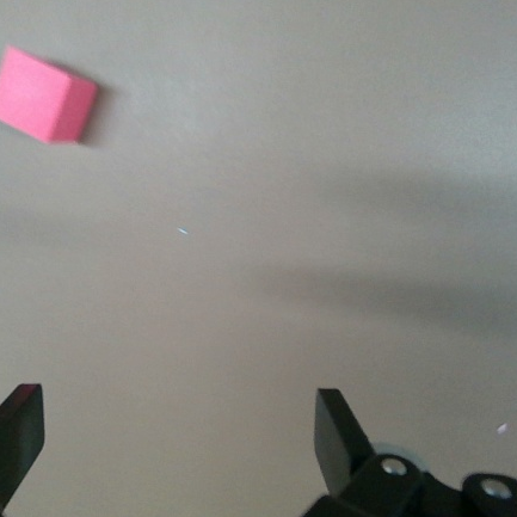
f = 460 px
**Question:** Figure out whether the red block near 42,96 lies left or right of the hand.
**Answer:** left

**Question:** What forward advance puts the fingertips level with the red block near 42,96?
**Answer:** Close to 23.7 cm.

